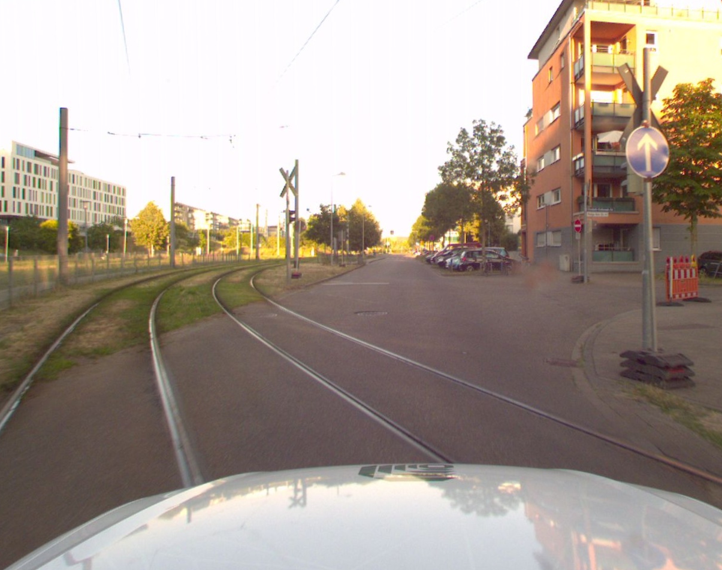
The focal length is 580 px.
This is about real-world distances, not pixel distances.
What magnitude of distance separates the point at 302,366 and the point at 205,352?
1754 mm

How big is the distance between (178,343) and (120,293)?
10.4 m

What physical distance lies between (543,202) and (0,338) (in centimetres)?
3594

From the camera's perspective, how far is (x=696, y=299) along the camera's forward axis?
17.1 metres

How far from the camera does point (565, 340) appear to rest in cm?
965

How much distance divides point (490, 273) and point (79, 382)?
28128 millimetres

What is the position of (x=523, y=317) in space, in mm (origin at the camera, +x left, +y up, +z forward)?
(-3641, -695, 12700)

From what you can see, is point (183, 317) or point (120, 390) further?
point (183, 317)

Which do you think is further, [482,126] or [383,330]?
[482,126]

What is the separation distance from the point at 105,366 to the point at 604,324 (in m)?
8.91

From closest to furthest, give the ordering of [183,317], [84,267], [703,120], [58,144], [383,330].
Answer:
[383,330] → [183,317] → [58,144] → [84,267] → [703,120]

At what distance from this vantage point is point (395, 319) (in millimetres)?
12429

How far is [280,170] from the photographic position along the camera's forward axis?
23446 mm

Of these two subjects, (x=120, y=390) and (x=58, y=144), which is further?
(x=58, y=144)

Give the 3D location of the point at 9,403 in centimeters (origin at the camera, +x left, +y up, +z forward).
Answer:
(349, -115, 619)

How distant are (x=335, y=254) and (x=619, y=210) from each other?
90.5ft

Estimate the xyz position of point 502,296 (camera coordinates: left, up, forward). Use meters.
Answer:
(-4.51, -0.33, 18.03)

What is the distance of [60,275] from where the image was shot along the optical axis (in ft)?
66.6

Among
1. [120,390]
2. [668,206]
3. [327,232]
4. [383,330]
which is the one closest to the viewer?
[120,390]

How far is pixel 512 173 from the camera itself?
3152 cm

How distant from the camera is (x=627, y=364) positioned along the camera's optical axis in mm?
6880

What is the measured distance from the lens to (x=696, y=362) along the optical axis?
747 centimetres

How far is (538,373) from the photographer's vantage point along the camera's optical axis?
7.14 m
